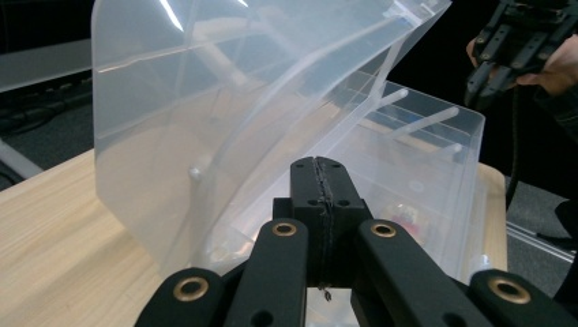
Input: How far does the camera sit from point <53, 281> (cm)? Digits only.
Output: 29.8
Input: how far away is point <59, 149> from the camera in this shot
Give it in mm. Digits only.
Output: 1425
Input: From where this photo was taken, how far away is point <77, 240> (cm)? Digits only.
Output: 33.7
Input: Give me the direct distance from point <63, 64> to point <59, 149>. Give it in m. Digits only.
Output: 0.434
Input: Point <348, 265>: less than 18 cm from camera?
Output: yep
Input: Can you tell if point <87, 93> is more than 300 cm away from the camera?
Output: nope
